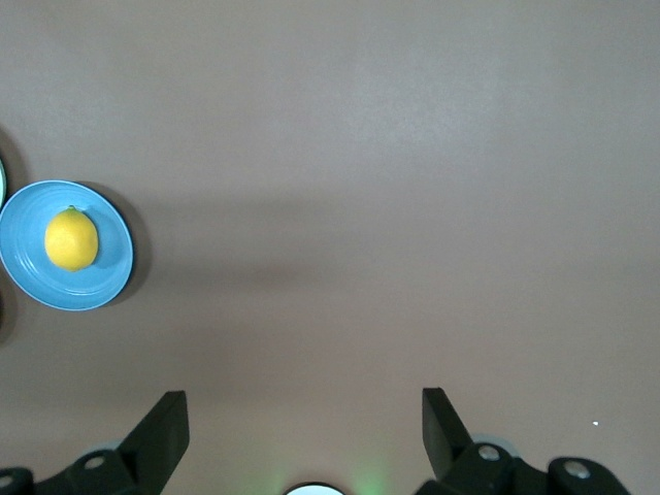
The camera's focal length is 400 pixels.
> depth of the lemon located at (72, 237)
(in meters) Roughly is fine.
0.55m
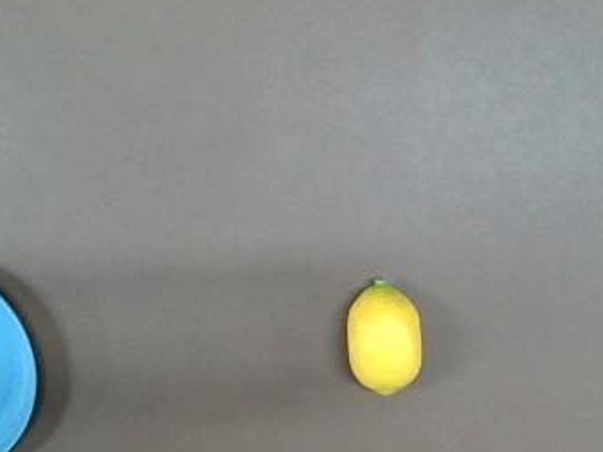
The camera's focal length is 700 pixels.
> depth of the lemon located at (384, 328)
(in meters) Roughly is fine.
0.54m
